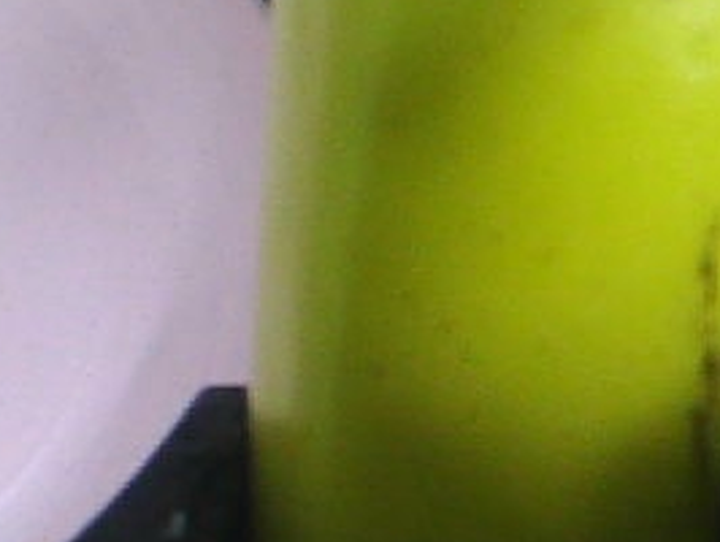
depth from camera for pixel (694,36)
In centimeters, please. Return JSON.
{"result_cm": 8.4}
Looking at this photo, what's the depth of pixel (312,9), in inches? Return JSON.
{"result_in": 3.6}
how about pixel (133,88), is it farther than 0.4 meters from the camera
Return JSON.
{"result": false}
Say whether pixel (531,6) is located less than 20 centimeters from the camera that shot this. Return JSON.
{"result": true}
